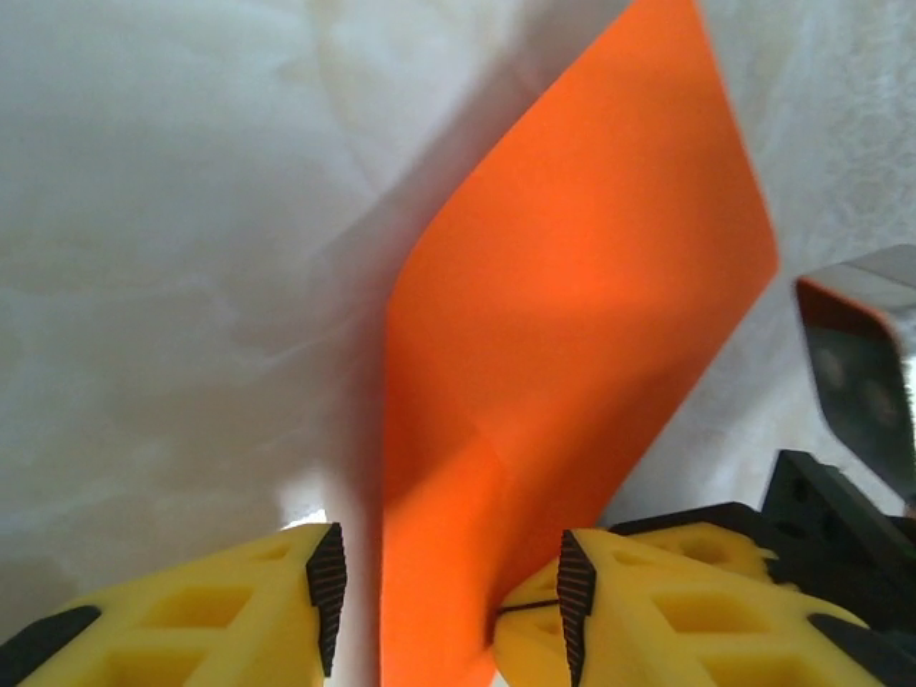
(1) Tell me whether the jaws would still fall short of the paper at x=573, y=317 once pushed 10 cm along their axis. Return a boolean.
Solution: false
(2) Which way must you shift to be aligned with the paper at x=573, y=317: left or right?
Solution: right
